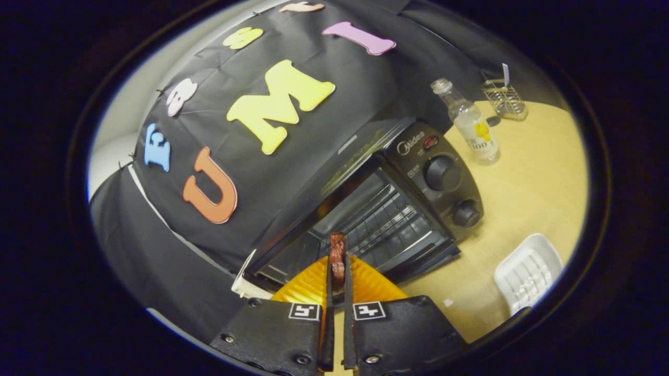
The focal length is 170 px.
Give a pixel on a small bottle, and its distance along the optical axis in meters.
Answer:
[470,123], 0.190 meters

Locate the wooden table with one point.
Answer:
[522, 198]

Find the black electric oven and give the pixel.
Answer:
(418,183)

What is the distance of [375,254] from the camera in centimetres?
26.8

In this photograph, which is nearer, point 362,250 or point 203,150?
point 362,250

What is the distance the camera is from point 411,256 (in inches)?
8.23

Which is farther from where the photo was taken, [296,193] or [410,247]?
[296,193]

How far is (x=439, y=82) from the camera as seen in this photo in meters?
0.180

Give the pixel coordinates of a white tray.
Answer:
[527, 271]

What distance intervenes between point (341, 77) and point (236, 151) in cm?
47.6

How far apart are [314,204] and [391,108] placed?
0.484 m

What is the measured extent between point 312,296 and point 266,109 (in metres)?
0.608

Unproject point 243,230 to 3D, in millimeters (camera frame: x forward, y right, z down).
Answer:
(611, -392, 186)

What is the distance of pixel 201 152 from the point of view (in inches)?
20.30

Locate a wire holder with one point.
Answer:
(505, 97)

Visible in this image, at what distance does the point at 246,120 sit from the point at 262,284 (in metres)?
0.579

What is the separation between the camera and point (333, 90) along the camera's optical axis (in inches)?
17.94

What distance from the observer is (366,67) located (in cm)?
41.4

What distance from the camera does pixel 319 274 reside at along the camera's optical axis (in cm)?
10.6

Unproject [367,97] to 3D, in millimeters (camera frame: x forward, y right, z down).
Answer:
(460, 101, -344)

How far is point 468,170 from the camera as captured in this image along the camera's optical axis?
0.145 meters

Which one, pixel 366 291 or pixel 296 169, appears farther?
pixel 296 169
